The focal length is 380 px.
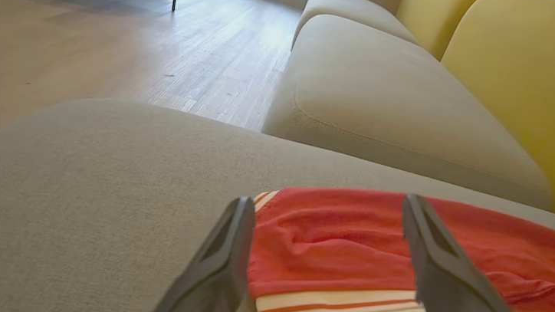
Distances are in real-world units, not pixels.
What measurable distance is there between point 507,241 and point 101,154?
1.171 ft

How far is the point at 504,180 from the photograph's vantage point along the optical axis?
62.3 cm

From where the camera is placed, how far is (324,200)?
0.965 feet

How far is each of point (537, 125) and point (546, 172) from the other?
13.7 cm

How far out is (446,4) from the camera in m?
1.671

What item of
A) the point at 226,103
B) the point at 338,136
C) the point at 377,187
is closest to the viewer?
the point at 377,187

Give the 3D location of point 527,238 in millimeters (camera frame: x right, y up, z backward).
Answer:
(226, -75, -310)

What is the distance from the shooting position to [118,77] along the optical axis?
133.7 cm

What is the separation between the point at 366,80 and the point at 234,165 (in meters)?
0.511

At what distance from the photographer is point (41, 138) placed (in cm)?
35.0

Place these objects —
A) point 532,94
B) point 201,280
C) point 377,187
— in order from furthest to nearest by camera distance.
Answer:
point 532,94, point 377,187, point 201,280

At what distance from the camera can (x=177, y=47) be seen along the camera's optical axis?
1.755 metres

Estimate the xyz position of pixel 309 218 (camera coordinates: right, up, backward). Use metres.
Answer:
(0.024, -0.046, -0.274)

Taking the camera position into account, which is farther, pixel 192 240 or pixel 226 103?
pixel 226 103

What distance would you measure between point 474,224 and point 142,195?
0.274 meters

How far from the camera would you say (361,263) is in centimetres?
24.5

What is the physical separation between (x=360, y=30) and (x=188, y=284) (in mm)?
1387

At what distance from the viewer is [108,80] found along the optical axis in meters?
1.300

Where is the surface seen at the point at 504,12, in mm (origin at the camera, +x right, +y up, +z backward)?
(742, 475, -1162)

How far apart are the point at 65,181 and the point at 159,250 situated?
10.1 centimetres

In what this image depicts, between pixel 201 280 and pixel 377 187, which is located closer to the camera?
pixel 201 280

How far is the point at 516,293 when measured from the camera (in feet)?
0.790

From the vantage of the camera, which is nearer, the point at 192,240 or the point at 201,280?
the point at 201,280
